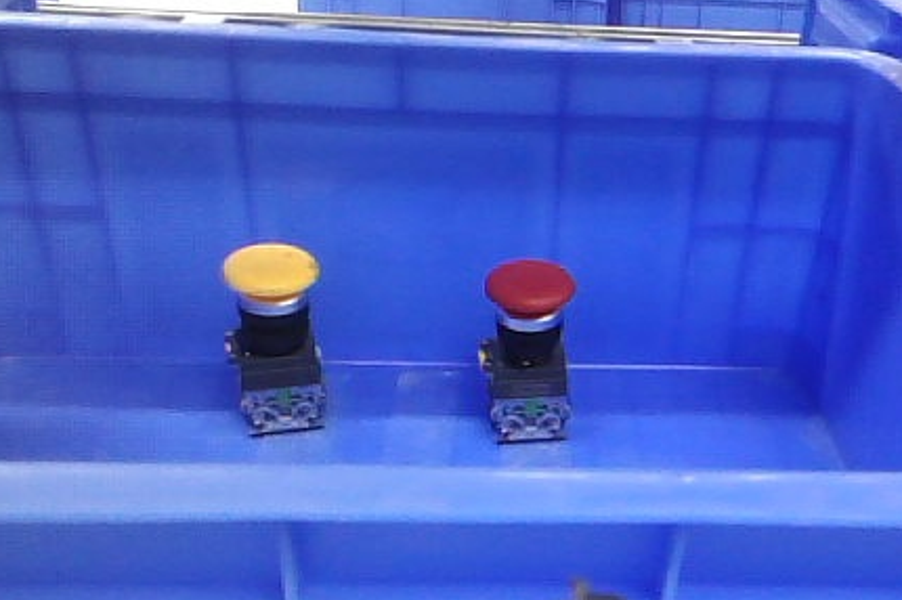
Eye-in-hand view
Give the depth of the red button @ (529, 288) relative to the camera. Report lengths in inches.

The camera sees the red button @ (529, 288) at a depth of 16.3 inches.

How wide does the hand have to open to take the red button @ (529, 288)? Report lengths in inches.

Measured across, the red button @ (529, 288) comes to 1.4 inches.

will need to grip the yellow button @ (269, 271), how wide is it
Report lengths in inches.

The estimated width of the yellow button @ (269, 271) is 1.4 inches.

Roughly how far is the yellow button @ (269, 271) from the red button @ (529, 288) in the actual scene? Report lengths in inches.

The Euclidean distance from the yellow button @ (269, 271) to the red button @ (529, 288) measures 4.1 inches.

